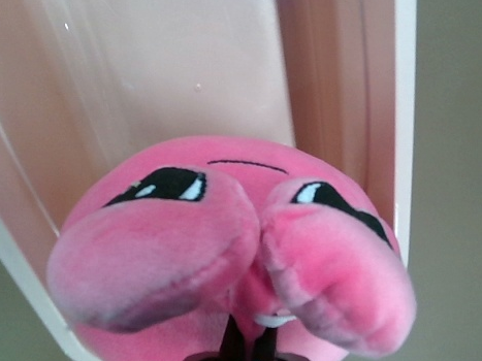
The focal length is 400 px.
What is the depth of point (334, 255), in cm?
11.1
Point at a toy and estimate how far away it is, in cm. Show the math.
Location: (246, 228)
Edges: (50, 257), (397, 255)
Span in pixels = √((397 - 50)² + (257 - 255)²) = 347 px
True span ≈ 9.9 cm
Distance from the camera = focal length · true span / span in pixels = 400 · 9.9 / 347 = 11.4 cm
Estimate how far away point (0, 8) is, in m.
0.249
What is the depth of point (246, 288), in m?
0.136
